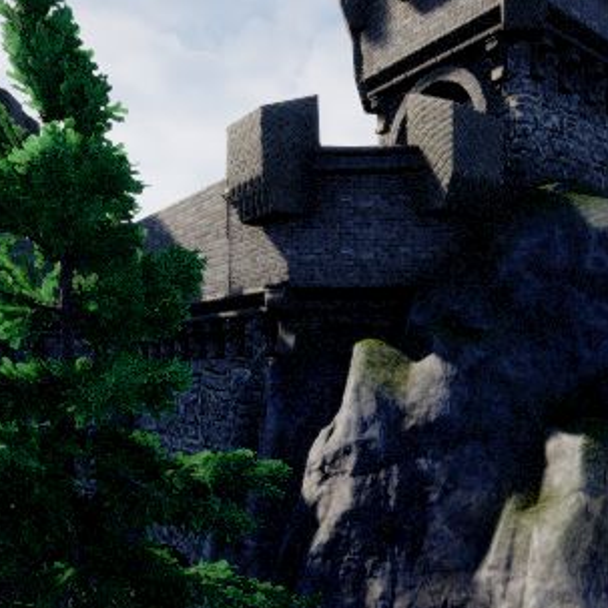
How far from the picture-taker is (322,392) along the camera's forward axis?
490 inches

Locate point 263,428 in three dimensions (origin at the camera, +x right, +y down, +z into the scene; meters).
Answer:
(-0.74, 2.48, 12.66)

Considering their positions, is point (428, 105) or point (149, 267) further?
point (428, 105)

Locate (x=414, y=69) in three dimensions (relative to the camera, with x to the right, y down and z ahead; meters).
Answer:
(2.77, -5.50, 16.37)

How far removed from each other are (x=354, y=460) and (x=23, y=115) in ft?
86.9

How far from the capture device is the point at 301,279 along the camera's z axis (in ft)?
41.7

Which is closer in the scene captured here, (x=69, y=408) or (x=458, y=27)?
(x=69, y=408)

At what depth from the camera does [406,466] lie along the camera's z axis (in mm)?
9491

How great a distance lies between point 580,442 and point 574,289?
361 cm

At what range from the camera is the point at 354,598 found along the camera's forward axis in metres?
8.86

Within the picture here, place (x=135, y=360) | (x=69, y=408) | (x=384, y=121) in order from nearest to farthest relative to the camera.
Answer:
(x=135, y=360) → (x=69, y=408) → (x=384, y=121)

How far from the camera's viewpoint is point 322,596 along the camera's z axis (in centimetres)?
901

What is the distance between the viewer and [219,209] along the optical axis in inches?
593

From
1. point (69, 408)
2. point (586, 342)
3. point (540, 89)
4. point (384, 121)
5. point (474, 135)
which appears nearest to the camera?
point (69, 408)

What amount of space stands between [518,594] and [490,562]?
600mm

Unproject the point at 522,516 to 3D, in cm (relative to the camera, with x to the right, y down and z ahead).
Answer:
(311, 303, 847)

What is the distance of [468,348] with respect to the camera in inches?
404

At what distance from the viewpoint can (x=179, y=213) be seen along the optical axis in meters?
16.9

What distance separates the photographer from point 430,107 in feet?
40.0

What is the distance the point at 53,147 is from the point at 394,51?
448 inches

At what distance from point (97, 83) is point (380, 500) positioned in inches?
260

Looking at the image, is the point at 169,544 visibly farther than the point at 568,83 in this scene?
Yes

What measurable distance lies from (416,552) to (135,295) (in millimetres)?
5109
